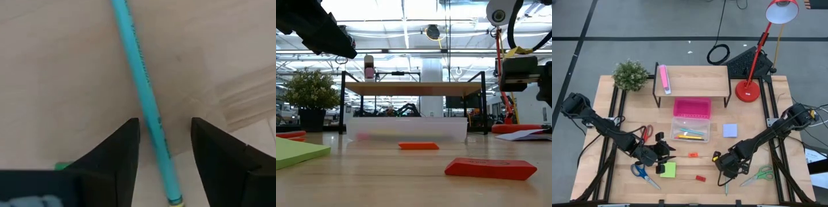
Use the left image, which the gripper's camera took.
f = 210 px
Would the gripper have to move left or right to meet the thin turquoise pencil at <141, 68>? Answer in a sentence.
The thin turquoise pencil at <141, 68> lies to the gripper's left.

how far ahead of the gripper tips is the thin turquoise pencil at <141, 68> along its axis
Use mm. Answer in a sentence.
In the pointing direction, the distance still to close between the jaws and the thin turquoise pencil at <141, 68> is 6 millimetres.

